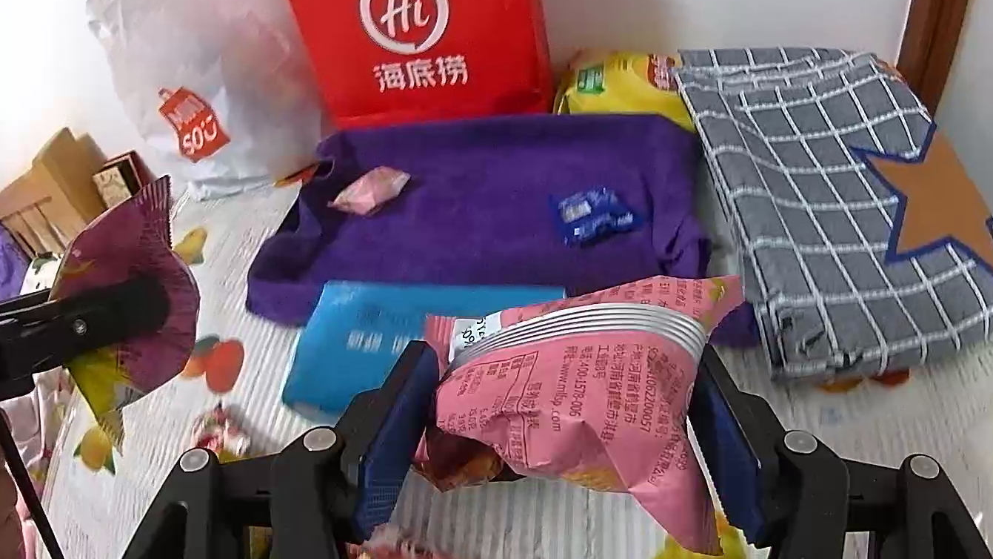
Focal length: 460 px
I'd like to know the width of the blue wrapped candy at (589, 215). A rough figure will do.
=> Approximately 53 millimeters
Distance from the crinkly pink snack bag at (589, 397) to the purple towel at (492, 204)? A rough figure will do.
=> Approximately 312 millimeters
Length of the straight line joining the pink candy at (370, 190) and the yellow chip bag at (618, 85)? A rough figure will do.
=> Approximately 250 millimeters
